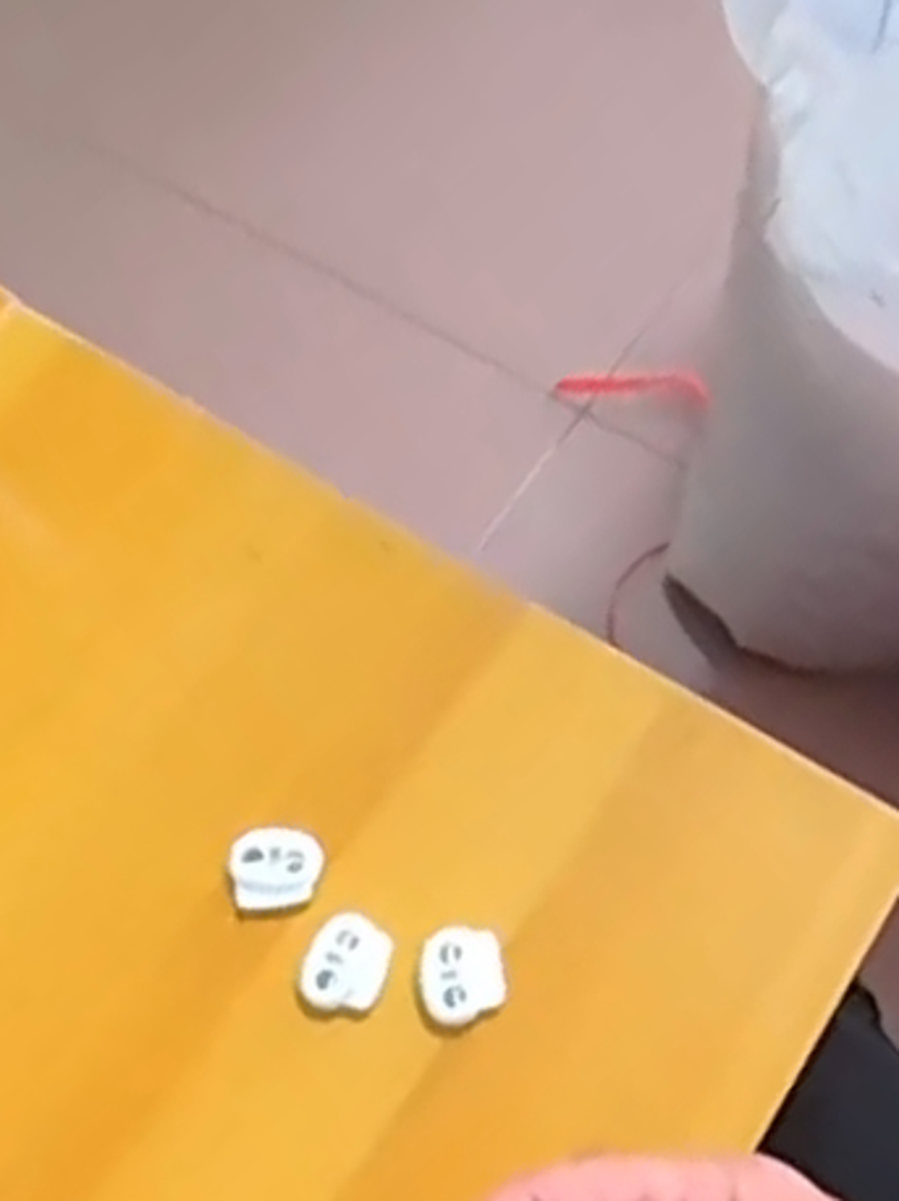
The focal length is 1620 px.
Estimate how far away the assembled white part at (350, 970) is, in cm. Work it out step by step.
Opposite edges: (344, 911), (345, 1015)
True size: about 2.5 cm
Apparent size = sqrt((345 - 344)^2 + (1015 - 911)^2) = 104 px
Depth = focal length * true size / apparent size = 1620 * 2.5 / 104 = 38.9 cm
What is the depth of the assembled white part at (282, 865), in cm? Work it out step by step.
Opposite edges: (225, 867), (325, 867)
True size: about 2.4 cm
Apparent size = 325 - 225 = 100 px
Depth = focal length * true size / apparent size = 1620 * 2.4 / 100 = 38.9 cm
